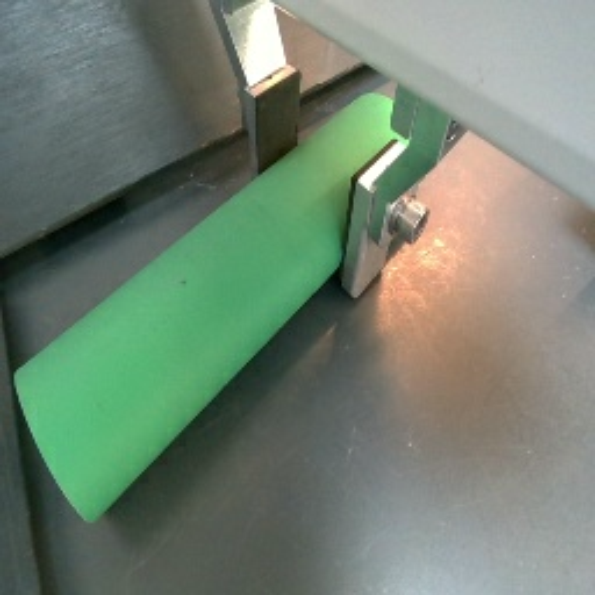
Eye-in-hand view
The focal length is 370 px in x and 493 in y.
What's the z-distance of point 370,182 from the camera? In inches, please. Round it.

5

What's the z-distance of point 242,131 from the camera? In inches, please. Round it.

7

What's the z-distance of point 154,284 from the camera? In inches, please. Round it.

5

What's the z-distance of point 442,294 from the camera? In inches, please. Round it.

6

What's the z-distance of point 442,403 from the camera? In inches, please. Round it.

5

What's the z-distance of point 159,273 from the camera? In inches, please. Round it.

5

